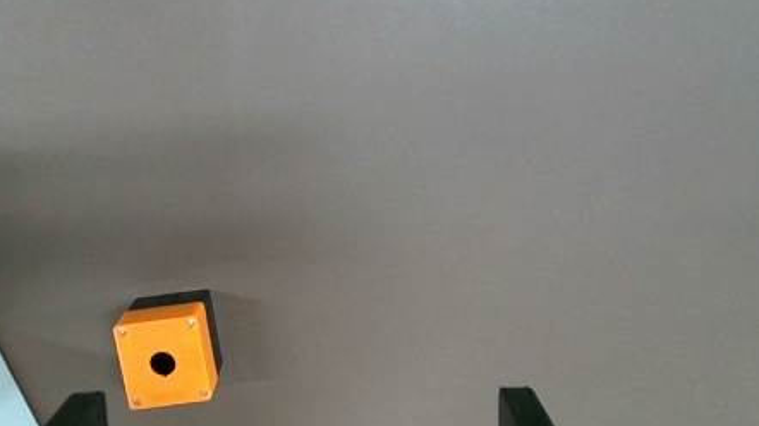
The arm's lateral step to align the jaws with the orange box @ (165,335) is 13.9 centimetres left.
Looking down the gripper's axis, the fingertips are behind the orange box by 38.5 centimetres.
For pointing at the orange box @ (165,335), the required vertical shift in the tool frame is down.
